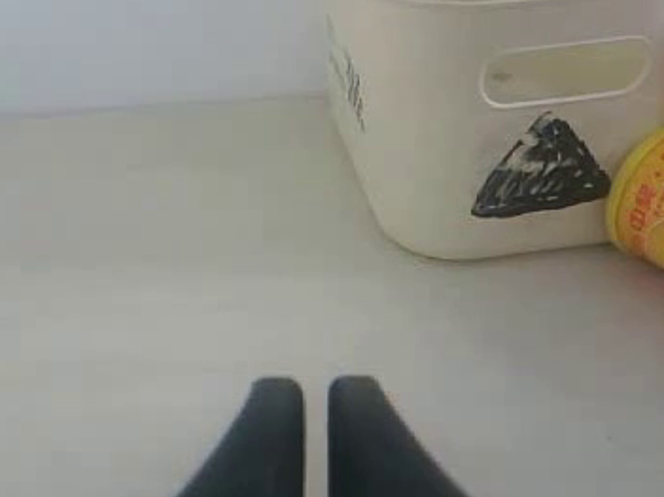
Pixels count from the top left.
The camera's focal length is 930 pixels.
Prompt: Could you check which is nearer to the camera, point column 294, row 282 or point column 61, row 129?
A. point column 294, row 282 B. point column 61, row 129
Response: A.

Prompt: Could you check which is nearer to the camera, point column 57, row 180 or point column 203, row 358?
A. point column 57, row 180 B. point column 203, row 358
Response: B.

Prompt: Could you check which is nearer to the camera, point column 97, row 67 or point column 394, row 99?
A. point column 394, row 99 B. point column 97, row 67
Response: A.

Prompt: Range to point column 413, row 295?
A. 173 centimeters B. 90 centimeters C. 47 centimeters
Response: C.

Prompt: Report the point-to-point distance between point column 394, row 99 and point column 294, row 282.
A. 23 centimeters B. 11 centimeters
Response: B.

